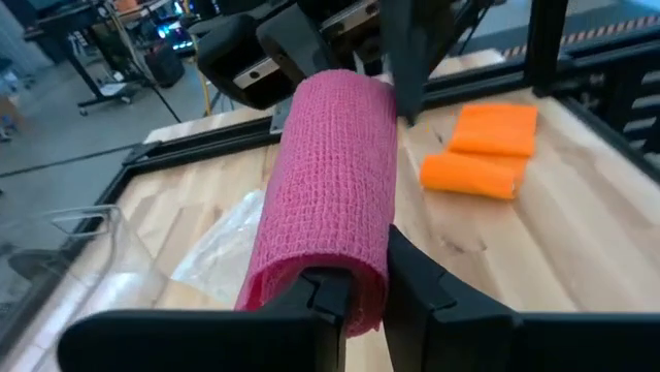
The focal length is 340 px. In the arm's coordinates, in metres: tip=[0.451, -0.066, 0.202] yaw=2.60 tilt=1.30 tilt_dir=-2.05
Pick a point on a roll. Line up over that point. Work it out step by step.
Roll: at (335, 177)
Going straight down, the gripper lands at: (363, 247)
Offset right in the image ≈ -0.003 m
Offset up in the image ≈ 0.001 m
Image right, in the arm's axes = (cos(yaw), sin(yaw)) = (cos(2.60), sin(2.60)) = (-0.857, 0.516)
Image up, in the arm's axes = (-sin(yaw), cos(yaw)) = (-0.516, -0.857)
Move = offset right * image right + offset up * image up = -0.003 * (-0.857, 0.516) + 0.001 * (-0.516, -0.857) = (0.002, -0.002) m
New position = tip + move = (0.451, -0.066) + (0.002, -0.002) = (0.453, -0.068) m
Distance to move = sqrt(0.002^2 + (-0.002)^2) = 0.003 m
Lined up already (within 0.02 m)? 0.003 < 0.02, so yes
